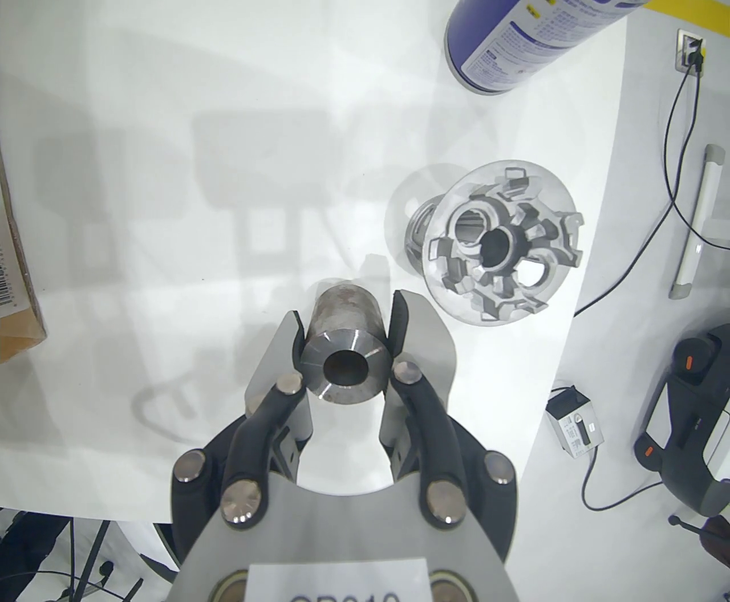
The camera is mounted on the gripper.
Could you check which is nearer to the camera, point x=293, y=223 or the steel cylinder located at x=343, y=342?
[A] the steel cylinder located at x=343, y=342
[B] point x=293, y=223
A
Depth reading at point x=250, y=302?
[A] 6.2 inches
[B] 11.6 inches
A
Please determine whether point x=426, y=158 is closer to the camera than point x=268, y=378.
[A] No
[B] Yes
A
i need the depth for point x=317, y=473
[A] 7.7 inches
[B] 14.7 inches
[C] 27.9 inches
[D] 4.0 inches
A
